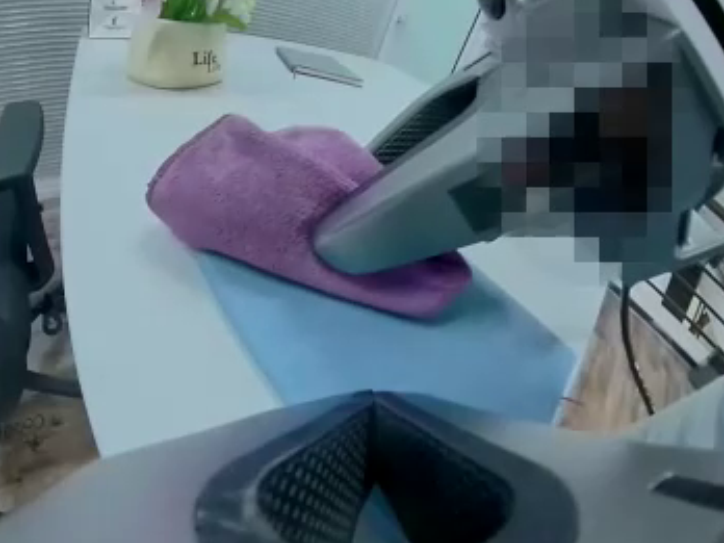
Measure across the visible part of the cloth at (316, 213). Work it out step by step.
True span ≈ 7.1 cm
Opposite edges: (292, 284), (344, 134)
Span in the image = √((344 - 292)² + (284 - 134)²) = 159 px
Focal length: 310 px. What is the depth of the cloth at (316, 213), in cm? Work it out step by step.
Depth = focal length × true span / span in the image = 310 × 7.1 / 159 = 13.8 cm
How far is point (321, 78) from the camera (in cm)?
56.9
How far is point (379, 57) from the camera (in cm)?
180.7
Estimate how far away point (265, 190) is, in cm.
13.1
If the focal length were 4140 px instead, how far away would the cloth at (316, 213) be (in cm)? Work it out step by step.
Depth = focal length × true span / span in the image = 4140 × 7.1 / 159 = 184.9 cm
